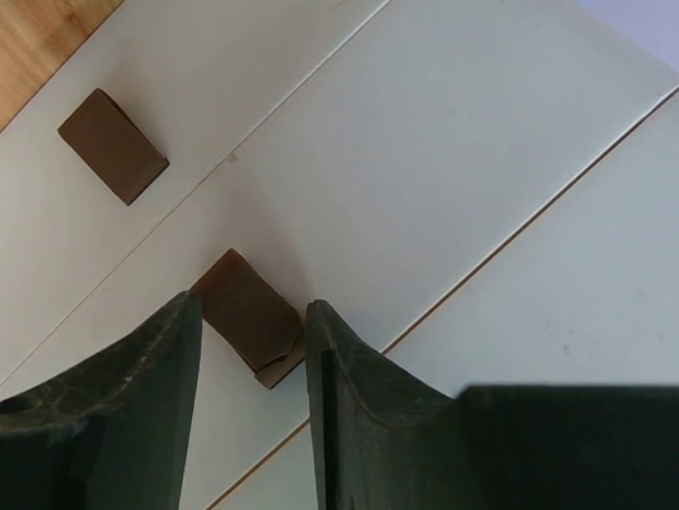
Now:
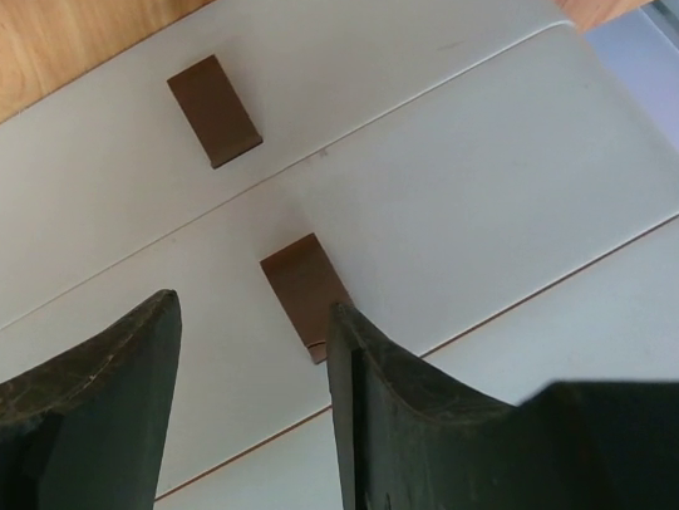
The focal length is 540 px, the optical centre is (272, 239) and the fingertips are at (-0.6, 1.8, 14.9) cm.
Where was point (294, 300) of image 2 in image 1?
[233, 324]
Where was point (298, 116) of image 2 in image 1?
[200, 126]
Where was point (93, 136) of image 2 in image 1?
[10, 205]
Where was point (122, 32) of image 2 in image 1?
[10, 91]
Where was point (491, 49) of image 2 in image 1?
out of view
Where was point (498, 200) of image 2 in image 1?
[428, 158]
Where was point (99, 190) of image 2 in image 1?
[25, 258]
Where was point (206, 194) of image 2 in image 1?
[125, 235]
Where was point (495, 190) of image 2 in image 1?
[422, 148]
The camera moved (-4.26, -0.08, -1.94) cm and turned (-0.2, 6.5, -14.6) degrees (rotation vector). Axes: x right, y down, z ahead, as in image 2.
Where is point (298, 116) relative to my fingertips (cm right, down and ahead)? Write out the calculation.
Match in image 1: (200, 126)
Lens distortion: small
Corrected for the turn = (200, 126) rotated by (0.2, -6.5, 14.6) degrees = (169, 99)
Disparity in x = 169 − 298 = -129 px
Pixels from centre = 169 − 272 = -103 px
Depth = (focal length × move right − pixels from centre × move ahead) ÷ disparity = (540 × (-4.26) − (-103) × (-1.94)) ÷ (-129) = (-2300.4 − 199.82) ÷ (-129) = -2500.22 ÷ (-129) = 19.4 cm
Right of the camera = (x − centre x) × depth ÷ focal length = (298 − 272) × 19.4 ÷ 540 = 0.9 cm
Down from the camera = (y − centre y) × depth ÷ focal length = (116 − 239) × 19.4 ÷ 540 = -4.4 cm
Offset = (right, down, depth) − fingertips = (0.9, -4.4, 19.4) − (-0.6, 1.8, 14.9) = (1.5, -6.2, 4.5) cm
Would the fingertips close on that exact spot? no
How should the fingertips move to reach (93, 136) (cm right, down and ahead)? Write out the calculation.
Match in image 1: (10, 205)
Lens distortion: small
Corrected for the turn = (10, 205) rotated by (0.2, -6.5, 14.6) degrees = (-51, 124)
Disparity in x = -51 − 93 = -144 px
Pixels from centre = -51 − 272 = -323 px
Depth = (focal length × move right − pixels from centre × move ahead) ÷ disparity = (540 × (-4.26) − (-323) × (-1.94)) ÷ (-144) = (-2300.4 − 626.62) ÷ (-144) = -2927.02 ÷ (-144) = 20.3 cm
Right of the camera = (x − centre x) × depth ÷ focal length = (93 − 272) × 20.3 ÷ 540 = -6.7 cm
Down from the camera = (y − centre y) × depth ÷ focal length = (136 − 239) × 20.3 ÷ 540 = -3.9 cm
Offset = (right, down, depth) − fingertips = (-6.7, -3.9, 20.3) − (-0.6, 1.8, 14.9) = (-6.1, -5.7, 5.4) cm
Would the fingertips close on that exact spot? no
